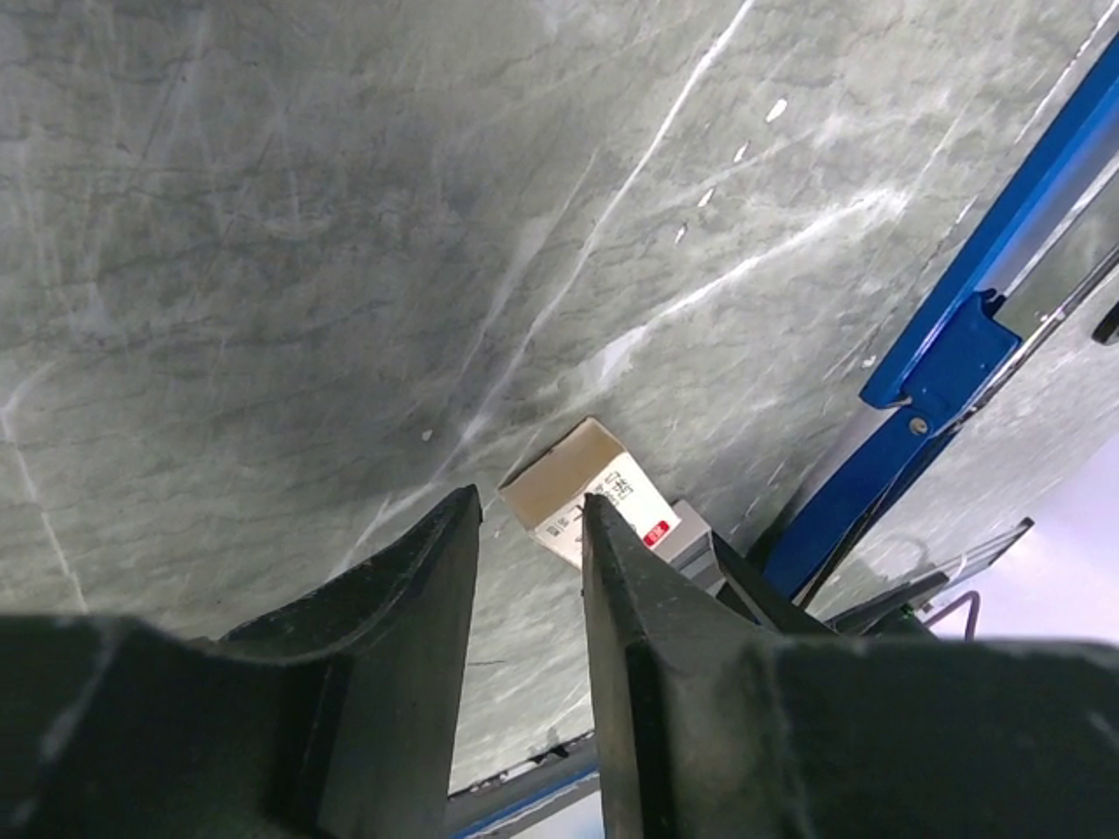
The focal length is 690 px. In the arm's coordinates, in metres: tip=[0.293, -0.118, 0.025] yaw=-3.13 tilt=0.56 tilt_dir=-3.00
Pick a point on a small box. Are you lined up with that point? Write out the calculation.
Small box: at (588, 462)
Going straight down, the gripper lands at: (492, 452)
Offset right in the picture ~ 0.021 m
Offset up in the picture ~ -0.006 m
Picture right, in the arm's axes = (cos(yaw), sin(yaw)) = (cos(-3.13), sin(-3.13)) = (-1.000, -0.012)
Picture up, in the arm's axes = (-sin(yaw), cos(yaw)) = (0.012, -1.000)
Move = offset right * picture right + offset up * picture up = 0.021 * (-1.000, -0.012) + (-0.006) * (0.012, -1.000) = (-0.021, 0.006) m
New position = tip + move = (0.293, -0.118) + (-0.021, 0.006) = (0.272, -0.112) m
Length of the move = sqrt((-0.021)**2 + 0.006**2) = 0.022 m
Lined up (within 0.02 m)? 0.022 >= 0.02, so no
